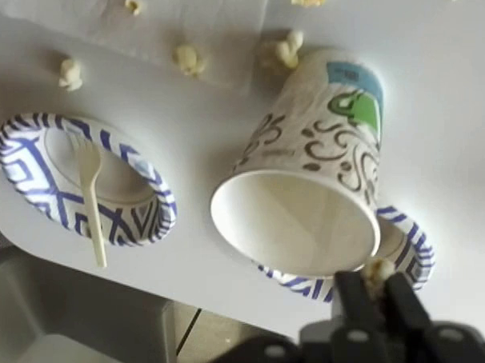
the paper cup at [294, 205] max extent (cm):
12.2
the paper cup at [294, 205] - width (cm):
7.3
